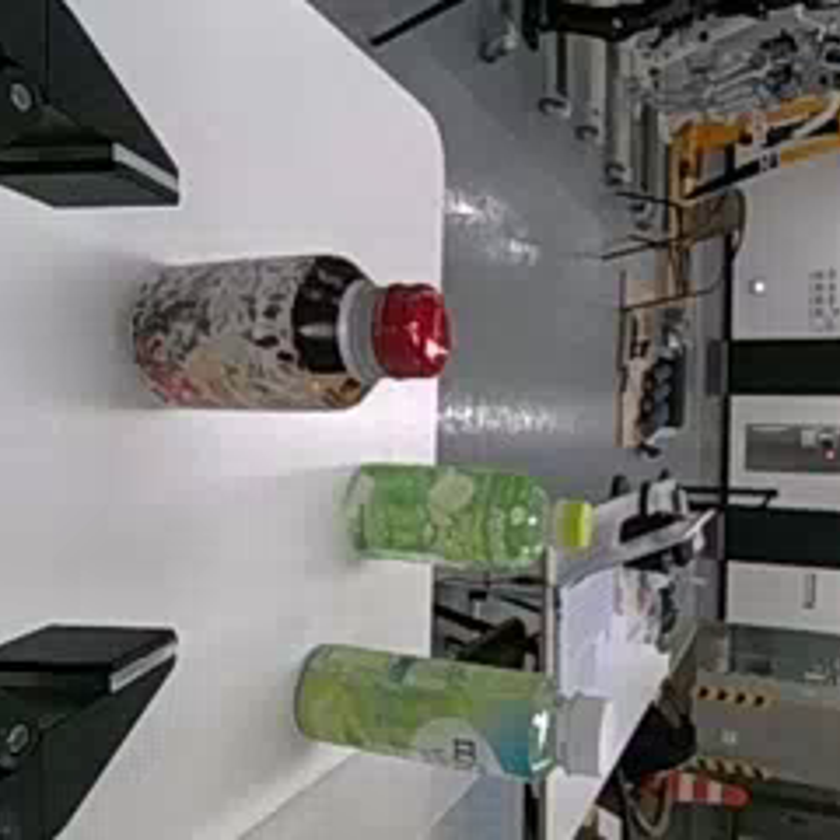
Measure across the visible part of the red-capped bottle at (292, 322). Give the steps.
True size ≈ 5.8 cm
Opposite edges: (292, 260), (292, 407)
Size in the image = 407 - 260 = 147 px
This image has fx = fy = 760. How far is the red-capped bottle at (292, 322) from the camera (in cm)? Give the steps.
Distance = focal length · true size / size in the image = 760 · 5.8 / 147 = 30.0 cm
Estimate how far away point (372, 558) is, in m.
0.49
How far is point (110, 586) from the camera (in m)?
0.32
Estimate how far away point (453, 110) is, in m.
2.54
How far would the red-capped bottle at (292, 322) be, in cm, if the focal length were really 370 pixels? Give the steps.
Distance = focal length · true size / size in the image = 370 · 5.8 / 147 = 14.6 cm
